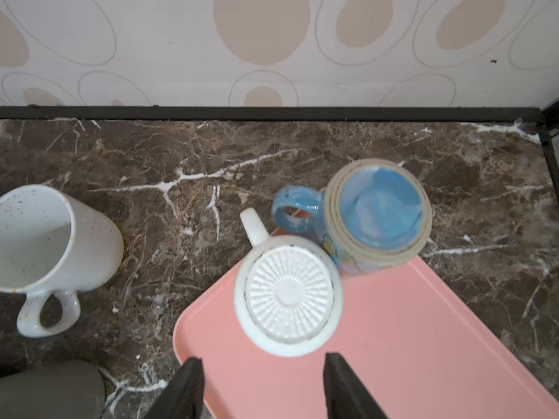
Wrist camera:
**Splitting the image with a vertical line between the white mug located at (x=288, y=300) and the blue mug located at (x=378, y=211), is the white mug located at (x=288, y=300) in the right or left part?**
left

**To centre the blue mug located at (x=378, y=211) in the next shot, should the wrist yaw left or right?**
right

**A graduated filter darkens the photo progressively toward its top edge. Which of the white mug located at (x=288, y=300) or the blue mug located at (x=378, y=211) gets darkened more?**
the blue mug

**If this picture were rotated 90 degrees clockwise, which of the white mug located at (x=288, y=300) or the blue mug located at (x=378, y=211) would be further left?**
the white mug

